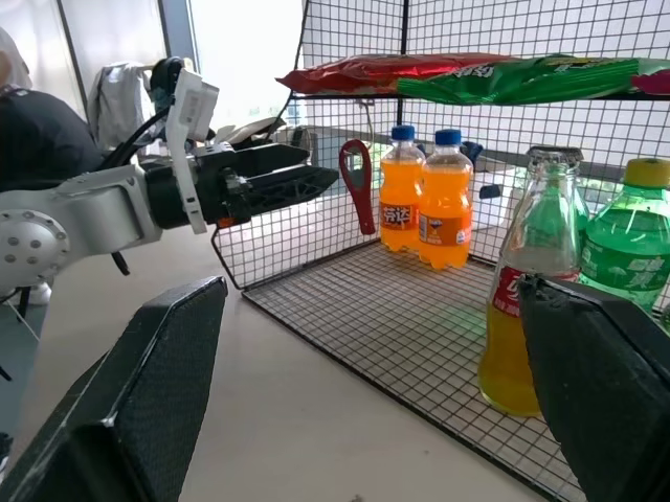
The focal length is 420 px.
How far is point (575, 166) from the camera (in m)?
0.247
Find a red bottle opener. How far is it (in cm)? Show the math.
Location: (357, 178)
Edge pixels: (353, 139), (359, 225)
Apparent span = √((359 − 353)² + (225 − 139)²) = 86 px
True span ≈ 7.9 cm
Depth = focal length × true span / apparent span = 420 × 7.9 / 86 = 38.6 cm
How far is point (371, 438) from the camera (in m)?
0.276
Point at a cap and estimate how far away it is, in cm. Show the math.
Location: (650, 173)
Edge pixels: (646, 159), (646, 186)
Apparent span = 186 − 159 = 27 px
True span ≈ 1.9 cm
Depth = focal length × true span / apparent span = 420 × 1.9 / 27 = 29.6 cm
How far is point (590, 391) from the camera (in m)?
0.070
